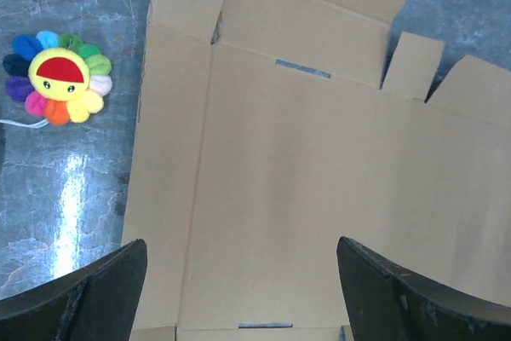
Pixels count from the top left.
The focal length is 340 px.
Query: Which way would a fan aimed from the slit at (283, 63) at the rainbow flower toy push the air, right or left as seen by the camera?
(A) right
(B) left
Result: B
Query: If something is placed just left of the slit in the picture, is it on the side of the slit that faces the rainbow flower toy?
(A) yes
(B) no
Result: A
